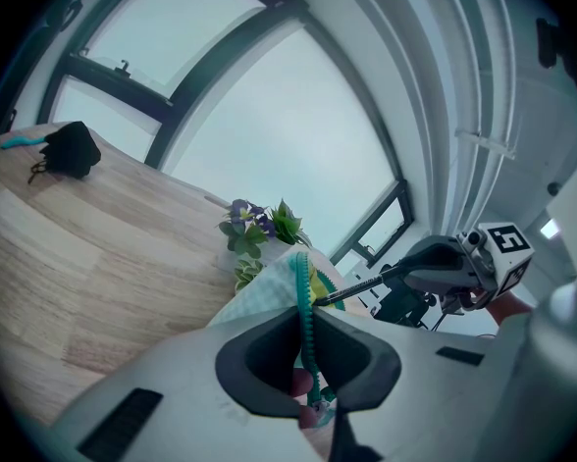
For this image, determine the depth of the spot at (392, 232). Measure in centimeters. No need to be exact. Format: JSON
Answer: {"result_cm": 180}
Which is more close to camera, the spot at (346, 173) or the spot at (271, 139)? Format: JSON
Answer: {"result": "spot at (271, 139)"}
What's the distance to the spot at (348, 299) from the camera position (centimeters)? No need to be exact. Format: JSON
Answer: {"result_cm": 58}
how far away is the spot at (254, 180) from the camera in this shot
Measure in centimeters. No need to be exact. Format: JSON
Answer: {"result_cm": 90}
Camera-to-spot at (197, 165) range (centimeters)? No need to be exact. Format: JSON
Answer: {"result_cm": 73}
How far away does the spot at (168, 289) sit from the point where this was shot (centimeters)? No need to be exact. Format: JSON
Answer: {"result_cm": 18}
